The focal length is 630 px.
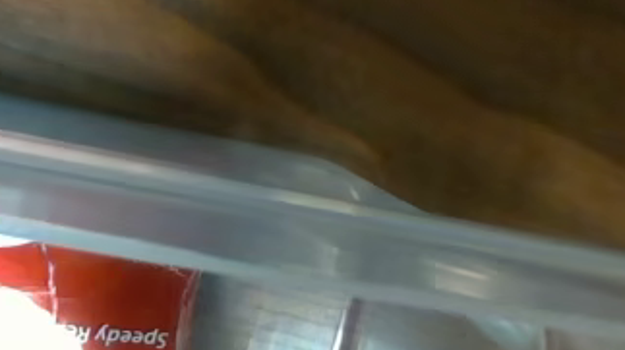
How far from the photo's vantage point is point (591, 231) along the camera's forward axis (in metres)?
0.16

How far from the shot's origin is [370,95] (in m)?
0.14

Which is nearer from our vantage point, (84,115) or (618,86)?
(84,115)

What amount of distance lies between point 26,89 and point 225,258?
0.184ft

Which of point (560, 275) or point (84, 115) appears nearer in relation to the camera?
point (84, 115)

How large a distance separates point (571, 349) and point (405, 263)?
0.05 meters

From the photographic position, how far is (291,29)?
0.450 feet

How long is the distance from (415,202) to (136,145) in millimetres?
65

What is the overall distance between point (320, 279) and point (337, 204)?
0.02 metres

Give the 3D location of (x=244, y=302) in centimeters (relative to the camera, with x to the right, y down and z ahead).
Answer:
(-1.6, 3.0, 14.4)

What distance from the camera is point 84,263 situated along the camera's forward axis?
4.13 inches

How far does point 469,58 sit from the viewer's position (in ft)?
0.48

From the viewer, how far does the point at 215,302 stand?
5.57 inches

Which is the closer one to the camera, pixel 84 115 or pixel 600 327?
pixel 84 115

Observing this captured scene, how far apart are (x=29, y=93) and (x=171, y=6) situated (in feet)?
0.11

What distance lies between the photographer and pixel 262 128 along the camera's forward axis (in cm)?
14.0

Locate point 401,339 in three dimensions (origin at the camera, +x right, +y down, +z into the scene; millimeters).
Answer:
(22, 41, 155)

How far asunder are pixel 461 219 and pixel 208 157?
6.2cm

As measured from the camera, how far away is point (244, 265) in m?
0.14

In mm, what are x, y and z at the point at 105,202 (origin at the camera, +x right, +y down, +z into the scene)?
(-45, 6, 133)

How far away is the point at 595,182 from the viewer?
0.524ft
